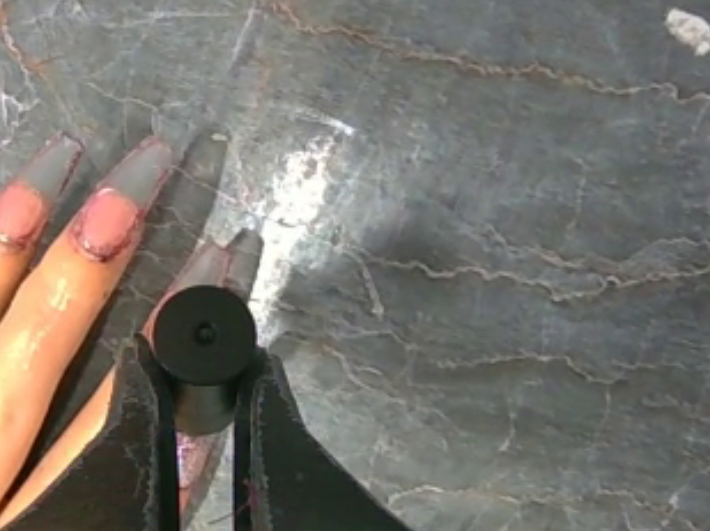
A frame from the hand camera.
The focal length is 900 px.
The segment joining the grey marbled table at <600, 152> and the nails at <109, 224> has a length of 3 inches.
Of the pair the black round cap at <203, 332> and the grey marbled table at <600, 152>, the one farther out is the grey marbled table.
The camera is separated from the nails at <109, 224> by 6 inches.
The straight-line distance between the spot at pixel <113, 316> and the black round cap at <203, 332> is 3 inches.
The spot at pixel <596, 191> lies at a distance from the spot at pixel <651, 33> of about 1 inch.
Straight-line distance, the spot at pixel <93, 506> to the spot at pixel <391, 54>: 4 inches.
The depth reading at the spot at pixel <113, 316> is 7 inches.
